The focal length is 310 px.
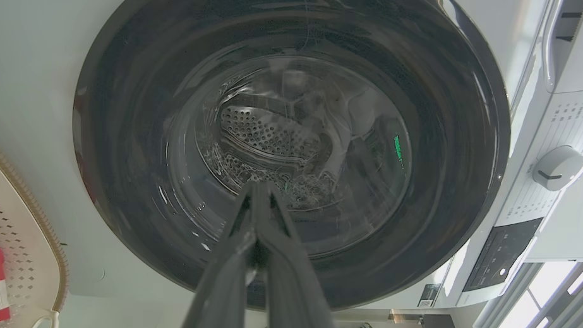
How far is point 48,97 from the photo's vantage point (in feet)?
1.098

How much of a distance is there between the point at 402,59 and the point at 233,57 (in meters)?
0.167

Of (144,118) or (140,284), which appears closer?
(144,118)

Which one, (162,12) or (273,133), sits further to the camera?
(273,133)

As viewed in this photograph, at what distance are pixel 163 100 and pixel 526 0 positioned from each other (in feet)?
1.196

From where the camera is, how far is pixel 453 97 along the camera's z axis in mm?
317

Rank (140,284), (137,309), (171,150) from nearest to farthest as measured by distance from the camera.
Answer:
1. (171,150)
2. (140,284)
3. (137,309)

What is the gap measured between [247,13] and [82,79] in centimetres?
18.2

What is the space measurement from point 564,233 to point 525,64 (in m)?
0.325

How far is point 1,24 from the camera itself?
292 millimetres

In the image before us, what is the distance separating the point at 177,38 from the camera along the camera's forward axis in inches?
11.70

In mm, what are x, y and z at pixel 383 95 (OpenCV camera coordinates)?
(96, -73, 344)

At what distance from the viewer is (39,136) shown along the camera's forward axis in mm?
362

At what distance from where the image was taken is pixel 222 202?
45.6 centimetres

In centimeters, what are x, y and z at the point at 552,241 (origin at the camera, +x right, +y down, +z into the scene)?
(40.6, 12.1, 50.7)

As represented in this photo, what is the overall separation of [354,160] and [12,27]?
1.375 ft

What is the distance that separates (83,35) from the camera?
0.988 feet

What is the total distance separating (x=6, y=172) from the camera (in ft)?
1.078

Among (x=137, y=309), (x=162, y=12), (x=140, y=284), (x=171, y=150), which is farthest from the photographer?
(x=137, y=309)

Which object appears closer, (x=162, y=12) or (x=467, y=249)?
(x=162, y=12)

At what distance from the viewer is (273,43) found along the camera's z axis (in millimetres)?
318

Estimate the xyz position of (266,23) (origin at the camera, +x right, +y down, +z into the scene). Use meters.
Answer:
(-0.024, -0.134, 0.299)

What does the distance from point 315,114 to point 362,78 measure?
72mm
